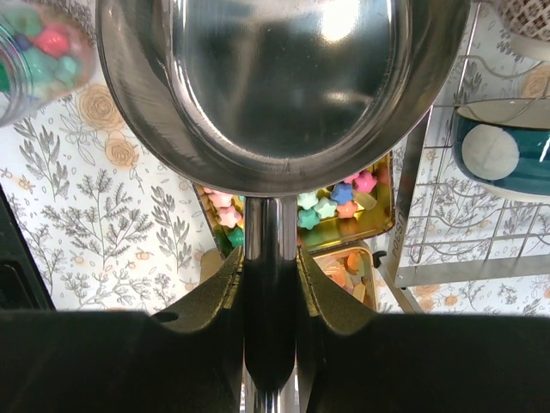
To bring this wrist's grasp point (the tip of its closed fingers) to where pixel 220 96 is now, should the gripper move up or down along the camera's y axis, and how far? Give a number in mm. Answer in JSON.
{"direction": "up", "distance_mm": 57}

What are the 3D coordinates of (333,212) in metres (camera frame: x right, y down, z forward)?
(0.060, 0.003, 0.352)

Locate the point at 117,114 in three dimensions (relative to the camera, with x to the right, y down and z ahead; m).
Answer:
(-0.139, -0.084, 0.295)

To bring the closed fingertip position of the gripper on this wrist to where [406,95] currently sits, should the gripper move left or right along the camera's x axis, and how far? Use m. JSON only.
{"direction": "right", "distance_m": 0.044}

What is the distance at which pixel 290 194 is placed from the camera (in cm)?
10.3

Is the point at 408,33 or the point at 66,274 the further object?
the point at 66,274

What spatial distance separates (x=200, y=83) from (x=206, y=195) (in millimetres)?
217

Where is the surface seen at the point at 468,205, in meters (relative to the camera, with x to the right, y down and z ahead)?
(0.226, -0.006, 0.392)

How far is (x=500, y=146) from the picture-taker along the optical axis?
0.752ft

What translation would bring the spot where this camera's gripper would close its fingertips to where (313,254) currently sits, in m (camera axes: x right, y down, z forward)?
(0.040, 0.025, 0.192)

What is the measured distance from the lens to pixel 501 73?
31.8 cm

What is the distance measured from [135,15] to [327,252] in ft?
0.900

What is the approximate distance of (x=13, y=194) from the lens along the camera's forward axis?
31.9 centimetres

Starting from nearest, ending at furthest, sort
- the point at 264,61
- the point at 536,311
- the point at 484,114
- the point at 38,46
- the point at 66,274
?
the point at 264,61
the point at 38,46
the point at 484,114
the point at 66,274
the point at 536,311

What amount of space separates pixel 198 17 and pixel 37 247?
13.57 inches

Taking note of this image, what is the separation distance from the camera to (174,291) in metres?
0.403

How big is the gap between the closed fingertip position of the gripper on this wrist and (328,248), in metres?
0.200

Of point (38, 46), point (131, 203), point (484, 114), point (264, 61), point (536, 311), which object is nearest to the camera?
point (264, 61)

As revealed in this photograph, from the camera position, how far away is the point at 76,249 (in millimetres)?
359

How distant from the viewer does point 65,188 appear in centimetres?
32.3

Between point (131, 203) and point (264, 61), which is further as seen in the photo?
point (131, 203)

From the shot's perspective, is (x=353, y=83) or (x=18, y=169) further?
(x=18, y=169)

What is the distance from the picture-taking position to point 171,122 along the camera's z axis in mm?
110

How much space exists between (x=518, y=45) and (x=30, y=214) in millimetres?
437

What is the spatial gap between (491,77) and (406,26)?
0.273m

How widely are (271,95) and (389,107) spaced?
0.041 meters

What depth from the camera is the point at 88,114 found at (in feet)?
0.958
